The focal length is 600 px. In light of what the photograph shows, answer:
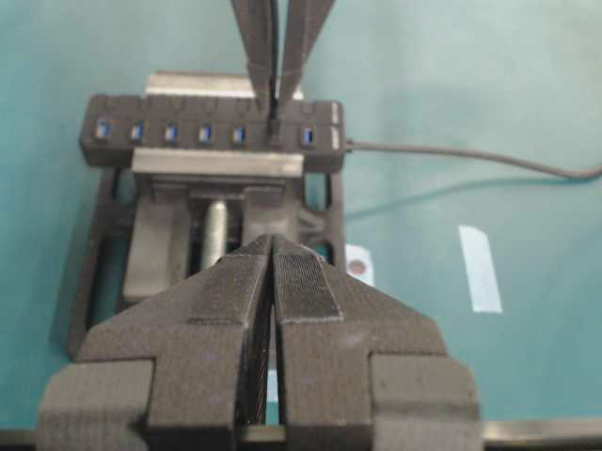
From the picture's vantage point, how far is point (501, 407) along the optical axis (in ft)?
1.088

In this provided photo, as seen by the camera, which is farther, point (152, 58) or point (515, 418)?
point (152, 58)

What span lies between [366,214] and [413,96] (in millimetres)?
115

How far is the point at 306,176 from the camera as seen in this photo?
1.337ft

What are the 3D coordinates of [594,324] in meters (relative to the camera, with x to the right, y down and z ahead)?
(0.184, 0.062, 0.361)

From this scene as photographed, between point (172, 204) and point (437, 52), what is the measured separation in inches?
10.04

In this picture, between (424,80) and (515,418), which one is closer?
(515,418)

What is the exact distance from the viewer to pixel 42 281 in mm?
356

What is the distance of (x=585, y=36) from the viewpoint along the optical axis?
0.498 meters

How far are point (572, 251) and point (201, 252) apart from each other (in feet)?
0.781

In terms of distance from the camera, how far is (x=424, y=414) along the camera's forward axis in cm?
6.9

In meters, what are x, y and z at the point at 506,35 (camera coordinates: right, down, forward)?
(0.179, -0.154, 0.492)

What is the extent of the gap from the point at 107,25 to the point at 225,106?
0.565 feet

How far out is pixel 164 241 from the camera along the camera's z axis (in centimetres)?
34.7

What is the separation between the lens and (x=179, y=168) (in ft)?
1.118

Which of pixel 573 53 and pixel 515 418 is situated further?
pixel 573 53

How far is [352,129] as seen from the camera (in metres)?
0.431

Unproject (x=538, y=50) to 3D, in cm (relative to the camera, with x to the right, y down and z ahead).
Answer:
(20.2, -14.0, 48.5)

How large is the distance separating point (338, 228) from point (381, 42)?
0.186 meters

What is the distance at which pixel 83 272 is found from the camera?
1.148 ft

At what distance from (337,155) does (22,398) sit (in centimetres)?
22.1
